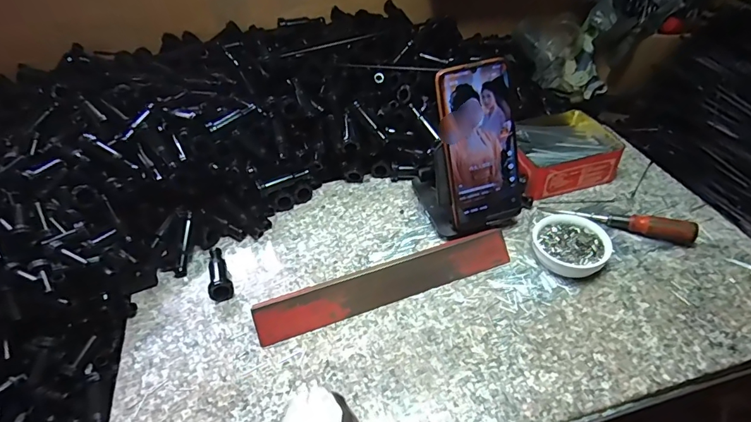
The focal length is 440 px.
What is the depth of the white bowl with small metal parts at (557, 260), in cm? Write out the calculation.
Edges: (531, 246), (613, 246)
Real size across the line of sight ≈ 8.2 cm
Size in the image = 613 - 531 = 82 px
Distance = focal length × real size / size in the image = 440 × 8.2 / 82 = 44.0 cm
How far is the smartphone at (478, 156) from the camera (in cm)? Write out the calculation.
Edges: (469, 63), (489, 226)
Real size across the line of sight ≈ 16.8 cm
Size in the image = √((489 - 469)² + (226 - 63)²) = 164 px
Distance = focal length × real size / size in the image = 440 × 16.8 / 164 = 45.1 cm
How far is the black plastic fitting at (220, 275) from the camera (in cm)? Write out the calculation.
Edges: (209, 250), (224, 301)
Real size across the line of sight ≈ 5.4 cm
Size in the image = √((224 - 209)² + (301 - 250)²) = 53 px
Distance = focal length × real size / size in the image = 440 × 5.4 / 53 = 44.8 cm
